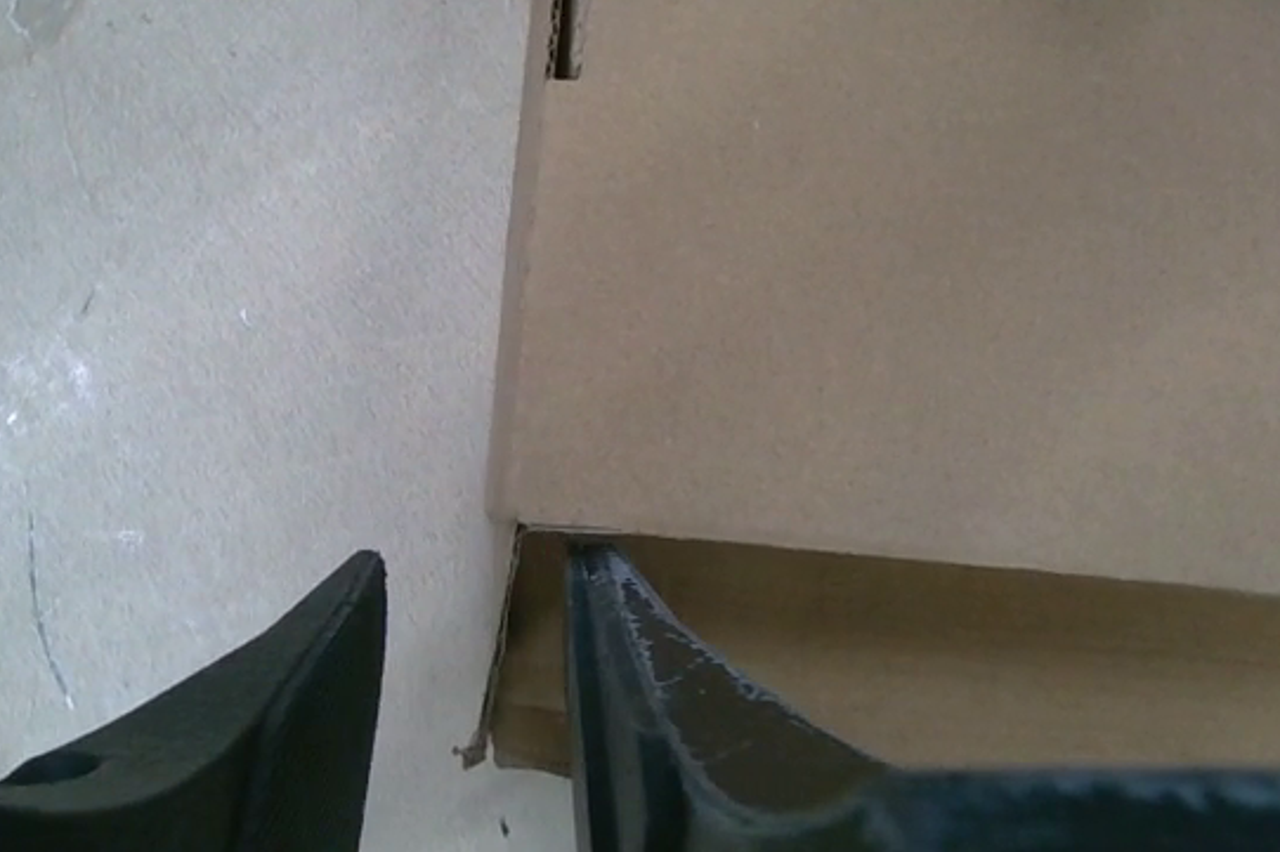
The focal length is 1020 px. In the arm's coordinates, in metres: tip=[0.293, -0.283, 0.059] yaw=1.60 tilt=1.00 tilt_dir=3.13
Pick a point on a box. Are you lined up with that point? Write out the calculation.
Box: at (1016, 267)
Spot straight below the gripper: (484, 555)
Gap right in the picture ≈ 0.073 m
Gap up in the picture ≈ 0.041 m
Picture right, in the arm's axes = (cos(yaw), sin(yaw)) = (cos(1.60), sin(1.60)) = (-0.029, 1.000)
Picture up, in the arm's axes = (-sin(yaw), cos(yaw)) = (-1.000, -0.029)
Move = gap right * picture right + gap up * picture up = 0.073 * (-0.029, 1.000) + 0.041 * (-1.000, -0.029) = (-0.043, 0.072) m
Goal = tip + move = (0.293, -0.283) + (-0.043, 0.072) = (0.250, -0.211) m
Length of the move = sqrt((-0.043)^2 + 0.072^2) = 0.084 m
Lined up (within 0.02 m)? 0.084 >= 0.02, so no
